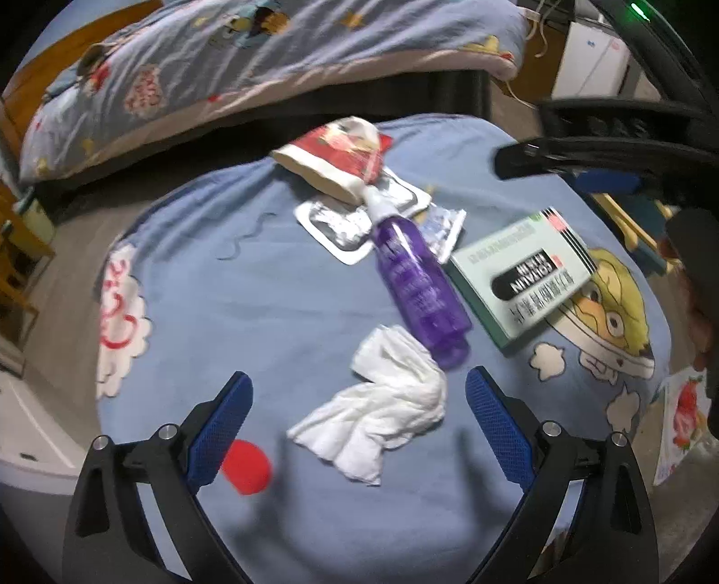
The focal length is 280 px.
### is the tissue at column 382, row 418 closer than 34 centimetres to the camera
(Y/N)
Y.

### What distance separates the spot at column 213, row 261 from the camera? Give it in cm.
20

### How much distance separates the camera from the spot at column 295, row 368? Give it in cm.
16

